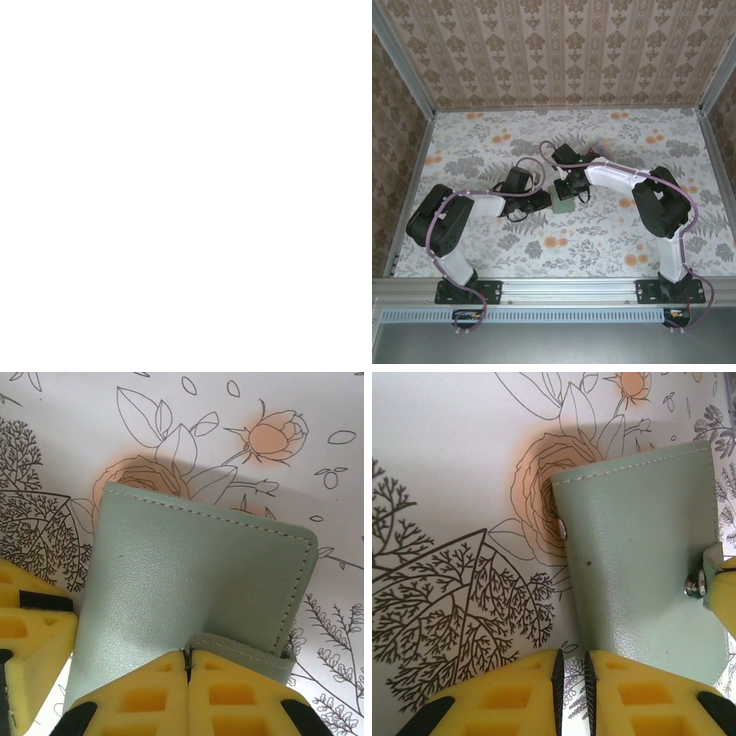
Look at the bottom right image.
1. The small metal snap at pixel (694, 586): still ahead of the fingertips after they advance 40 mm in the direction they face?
no
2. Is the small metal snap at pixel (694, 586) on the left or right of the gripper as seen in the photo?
right
